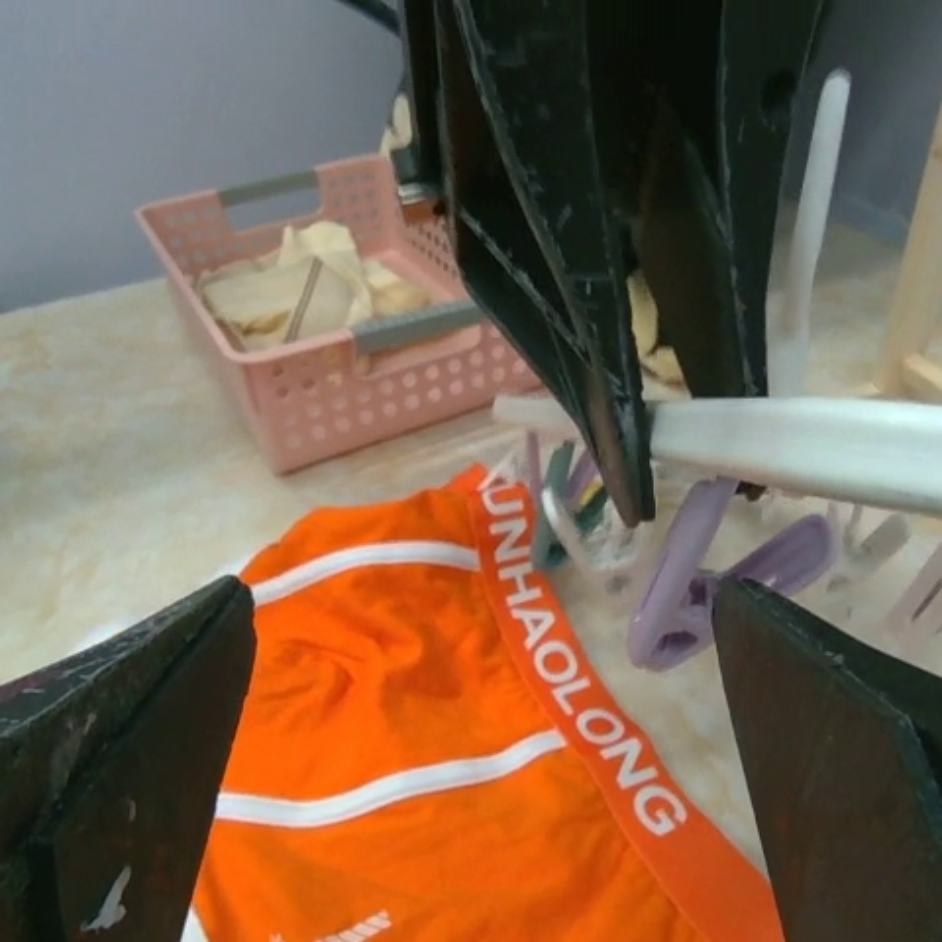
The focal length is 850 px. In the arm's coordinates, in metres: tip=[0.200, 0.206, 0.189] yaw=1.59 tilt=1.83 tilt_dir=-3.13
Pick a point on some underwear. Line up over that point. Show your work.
Underwear: at (458, 805)
Going straight down, the gripper lands: below the image
Error right in the image ≈ -0.019 m
Error up in the image ≈ 0.071 m
Image right, in the arm's axes = (cos(yaw), sin(yaw)) = (cos(1.59), sin(1.59)) = (-0.019, 1.000)
Image up, in the arm's axes = (-sin(yaw), cos(yaw)) = (-1.000, -0.019)
Move = error right × image right + error up × image up = -0.019 × (-0.019, 1.000) + 0.071 × (-1.000, -0.019) = (-0.071, -0.020) m
Goal = tip + move = (0.200, 0.206) + (-0.071, -0.020) = (0.129, 0.186) m
Distance to move = √((-0.071)² + (-0.020)²) = 0.074 m
Already lined up (within 0.02 m)? 0.074 ≥ 0.02, so no
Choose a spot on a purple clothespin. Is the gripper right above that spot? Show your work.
Purple clothespin: at (670, 632)
Going straight down, the gripper lands: below the image
Error right in the image ≈ 0.037 m
Error up in the image ≈ 0.021 m
Image right, in the arm's axes = (cos(yaw), sin(yaw)) = (cos(1.59), sin(1.59)) = (-0.019, 1.000)
Image up, in the arm's axes = (-sin(yaw), cos(yaw)) = (-1.000, -0.019)
Move = error right × image right + error up × image up = 0.037 × (-0.019, 1.000) + 0.021 × (-1.000, -0.019) = (-0.022, 0.037) m
Goal = tip + move = (0.200, 0.206) + (-0.022, 0.037) = (0.178, 0.243) m
Distance to move = √((-0.022)² + 0.037²) = 0.043 m
Lined up (within 0.02 m)? 0.043 ≥ 0.02, so no
